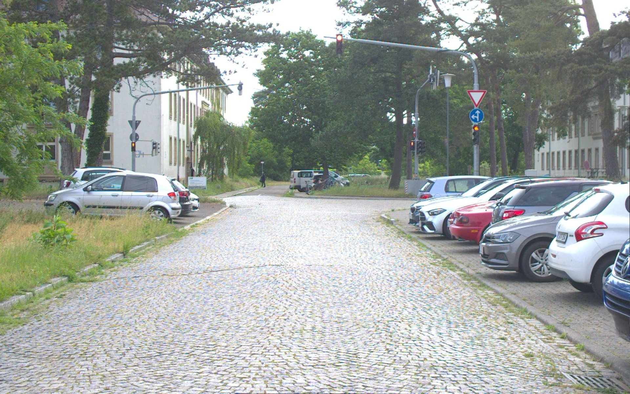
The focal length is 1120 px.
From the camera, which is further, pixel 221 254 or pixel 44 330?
pixel 221 254

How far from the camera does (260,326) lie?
10.9 metres

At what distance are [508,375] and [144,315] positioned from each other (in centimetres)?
458

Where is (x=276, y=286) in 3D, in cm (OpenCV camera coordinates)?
(-49, 122, 1483)

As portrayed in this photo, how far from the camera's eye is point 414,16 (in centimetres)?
7100

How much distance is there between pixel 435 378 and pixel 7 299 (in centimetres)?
613

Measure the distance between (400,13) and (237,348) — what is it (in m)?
65.5

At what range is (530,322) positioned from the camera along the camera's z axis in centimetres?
1230

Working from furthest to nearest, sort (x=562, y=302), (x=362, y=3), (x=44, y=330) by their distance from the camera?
(x=362, y=3)
(x=562, y=302)
(x=44, y=330)

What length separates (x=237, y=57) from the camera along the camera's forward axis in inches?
2014

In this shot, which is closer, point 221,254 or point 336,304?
point 336,304

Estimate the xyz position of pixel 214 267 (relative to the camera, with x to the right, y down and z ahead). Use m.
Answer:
(-1.55, 1.16, 17.73)

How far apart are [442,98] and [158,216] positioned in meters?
45.1

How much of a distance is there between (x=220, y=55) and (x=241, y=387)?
43680 millimetres

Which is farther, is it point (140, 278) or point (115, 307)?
point (140, 278)

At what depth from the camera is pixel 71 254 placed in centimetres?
1761

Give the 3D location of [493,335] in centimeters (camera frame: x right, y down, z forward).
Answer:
(176, 138, 1098)

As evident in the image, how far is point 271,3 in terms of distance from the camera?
170 ft

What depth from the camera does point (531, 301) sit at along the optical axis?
1402cm

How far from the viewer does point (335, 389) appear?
800 cm

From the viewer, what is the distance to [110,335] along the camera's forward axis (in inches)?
413

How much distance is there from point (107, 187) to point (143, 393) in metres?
24.0

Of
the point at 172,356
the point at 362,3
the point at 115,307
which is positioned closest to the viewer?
the point at 172,356
